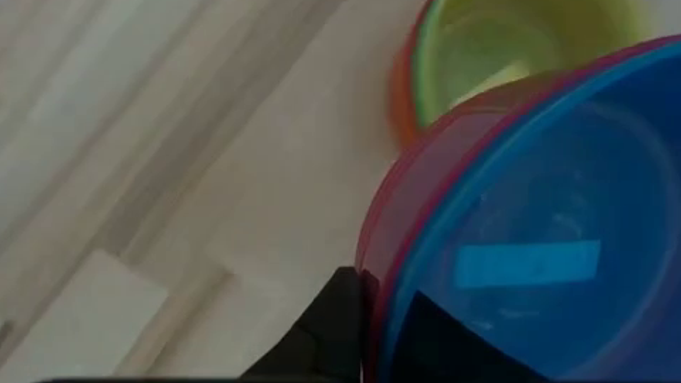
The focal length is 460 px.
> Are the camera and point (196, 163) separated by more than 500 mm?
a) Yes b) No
b) No
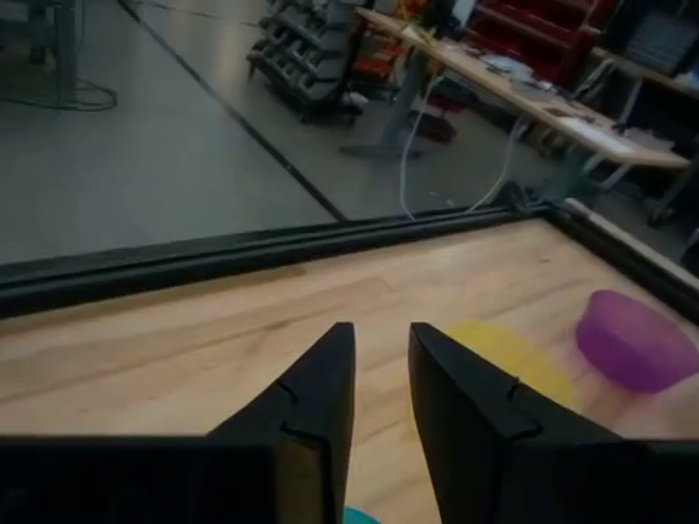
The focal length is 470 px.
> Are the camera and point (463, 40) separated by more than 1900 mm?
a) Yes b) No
a) Yes
